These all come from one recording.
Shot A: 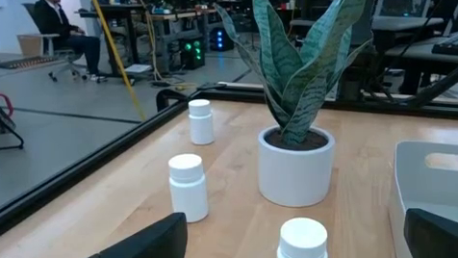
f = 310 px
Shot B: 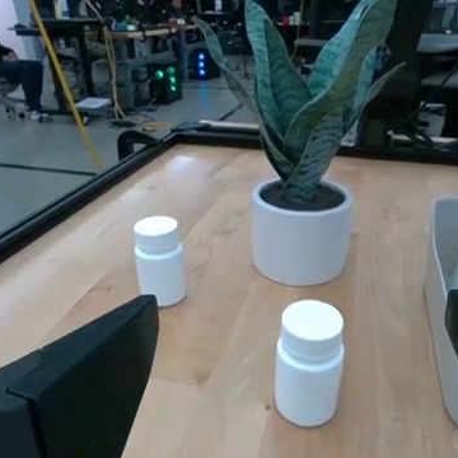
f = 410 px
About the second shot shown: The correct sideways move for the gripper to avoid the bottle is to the left.
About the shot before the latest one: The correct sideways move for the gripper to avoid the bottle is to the left.
